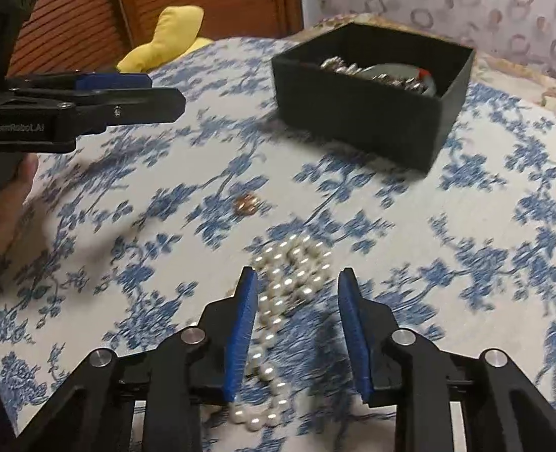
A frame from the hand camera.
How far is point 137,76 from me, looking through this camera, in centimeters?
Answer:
Point 137,76 sits 20.1 centimeters from the camera.
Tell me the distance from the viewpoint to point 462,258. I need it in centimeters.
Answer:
Relative to the camera, point 462,258 sits at a depth of 14.5 centimeters.
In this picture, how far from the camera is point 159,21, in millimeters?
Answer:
The camera sees point 159,21 at a depth of 528 millimeters.
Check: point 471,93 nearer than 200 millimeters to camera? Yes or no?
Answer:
No.
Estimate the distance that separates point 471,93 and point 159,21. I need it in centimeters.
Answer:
Measured point to point, point 471,93 and point 159,21 are 61.6 centimeters apart.
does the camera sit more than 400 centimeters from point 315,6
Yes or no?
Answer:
No.
